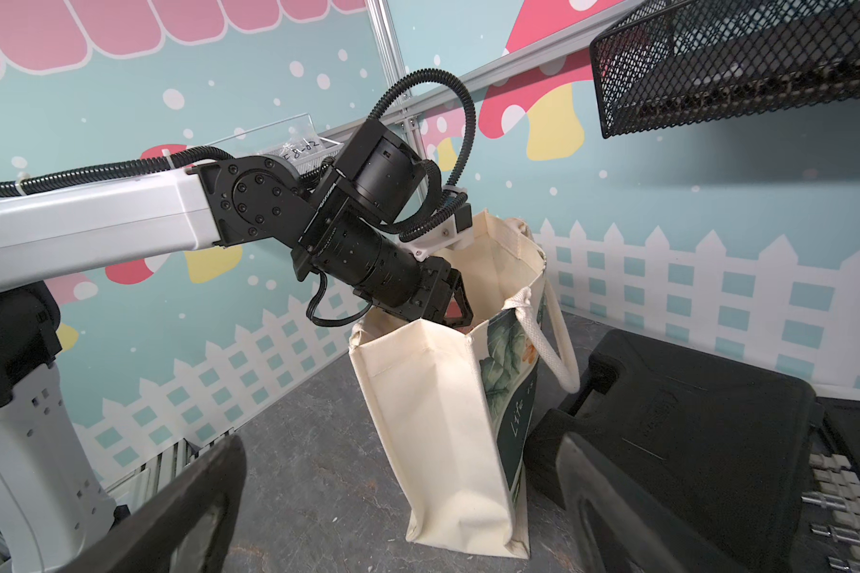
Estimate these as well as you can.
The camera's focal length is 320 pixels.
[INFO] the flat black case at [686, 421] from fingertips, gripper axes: 11.2 inches right / 7.0 inches down / 6.6 inches forward
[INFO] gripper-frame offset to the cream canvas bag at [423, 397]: 0.7 inches right / 5.3 inches down / 6.0 inches forward
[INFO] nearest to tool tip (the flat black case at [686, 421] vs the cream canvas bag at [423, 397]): the cream canvas bag
